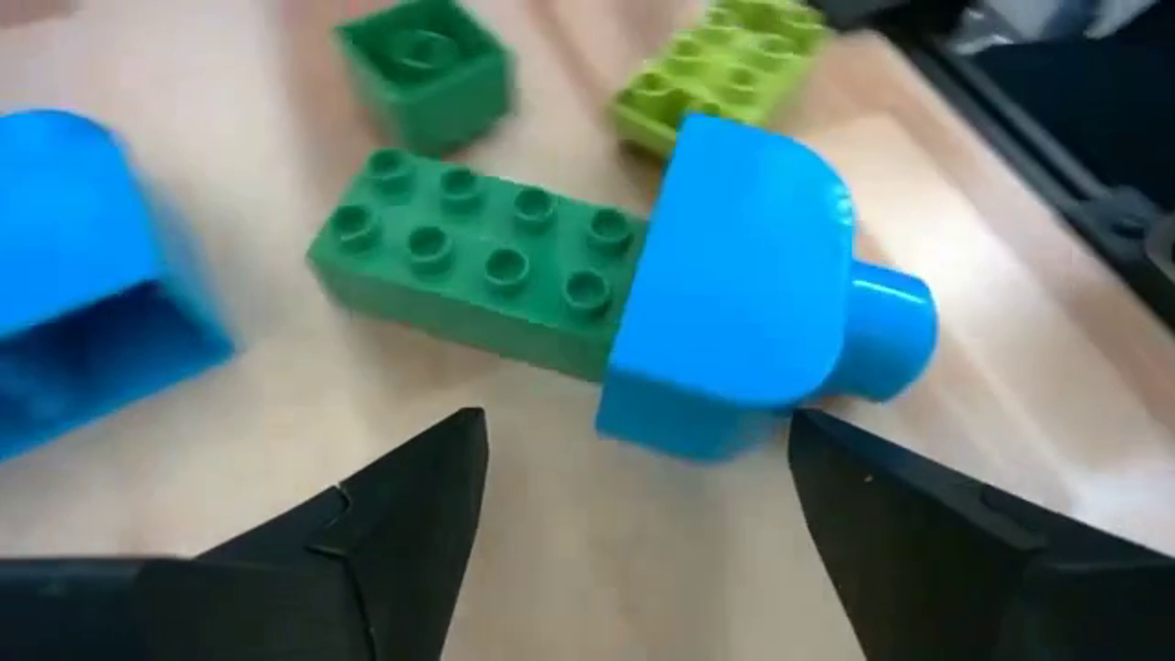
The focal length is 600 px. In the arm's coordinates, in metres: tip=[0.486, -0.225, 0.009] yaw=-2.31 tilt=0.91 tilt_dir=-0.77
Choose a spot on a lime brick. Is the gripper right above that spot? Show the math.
Lime brick: pixel (726, 65)
Going straight down, the gripper lands at: (646, 439)
Offset right in the picture ≈ 0.024 m
Offset up in the picture ≈ 0.096 m
Picture right, in the arm's axes = (cos(yaw), sin(yaw)) = (cos(-2.31), sin(-2.31)) = (-0.674, -0.739)
Picture up, in the arm's axes = (-sin(yaw), cos(yaw)) = (0.739, -0.674)
Move = offset right · picture right + offset up · picture up = 0.024 · (-0.674, -0.739) + 0.096 · (0.739, -0.674) = (0.055, -0.082) m
New position = tip + move = (0.486, -0.225) + (0.055, -0.082) = (0.541, -0.307) m
Length of the move = √(0.055² + (-0.082)²) = 0.099 m
Lined up (within 0.02 m)? 0.099 ≥ 0.02, so no
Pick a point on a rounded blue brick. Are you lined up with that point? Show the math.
Rounded blue brick: pixel (735, 340)
Going straight down, the gripper lands at: (646, 439)
Offset right in the picture ≈ 0.011 m
Offset up in the picture ≈ 0.004 m
Picture right, in the arm's axes = (cos(yaw), sin(yaw)) = (cos(-2.31), sin(-2.31)) = (-0.674, -0.739)
Picture up, in the arm's axes = (-sin(yaw), cos(yaw)) = (0.739, -0.674)
Move = offset right · picture right + offset up · picture up = 0.011 · (-0.674, -0.739) + 0.004 · (0.739, -0.674) = (-0.004, -0.011) m
New position = tip + move = (0.486, -0.225) + (-0.004, -0.011) = (0.482, -0.236) m
Length of the move = √((-0.004)² + (-0.011)²) = 0.012 m
Lined up (within 0.02 m)? 0.012 < 0.02, so yes
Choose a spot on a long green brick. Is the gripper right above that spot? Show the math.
Long green brick: pixel (481, 259)
Going straight down, the gripper lands at: (646, 439)
Offset right in the picture ≈ -0.032 m
Offset up in the picture ≈ 0.033 m
Picture right, in the arm's axes = (cos(yaw), sin(yaw)) = (cos(-2.31), sin(-2.31)) = (-0.674, -0.739)
Picture up, in the arm's axes = (-sin(yaw), cos(yaw)) = (0.739, -0.674)
Move = offset right · picture right + offset up · picture up = -0.032 · (-0.674, -0.739) + 0.033 · (0.739, -0.674) = (0.046, 0.001) m
New position = tip + move = (0.486, -0.225) + (0.046, 0.001) = (0.532, -0.224) m
Length of the move = √(0.046² + 0.001²) = 0.046 m
Lined up (within 0.02 m)? 0.046 ≥ 0.02, so no
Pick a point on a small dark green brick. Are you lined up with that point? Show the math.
Small dark green brick: pixel (425, 68)
Going straight down, the gripper lands at: (646, 439)
Offset right in the picture ≈ -0.051 m
Offset up in the picture ≈ 0.087 m
Picture right, in the arm's axes = (cos(yaw), sin(yaw)) = (cos(-2.31), sin(-2.31)) = (-0.674, -0.739)
Picture up, in the arm's axes = (-sin(yaw), cos(yaw)) = (0.739, -0.674)
Move = offset right · picture right + offset up · picture up = -0.051 · (-0.674, -0.739) + 0.087 · (0.739, -0.674) = (0.099, -0.021) m
New position = tip + move = (0.486, -0.225) + (0.099, -0.021) = (0.585, -0.246) m
Length of the move = √(0.099² + (-0.021)²) = 0.101 m
Lined up (within 0.02 m)? 0.101 ≥ 0.02, so no
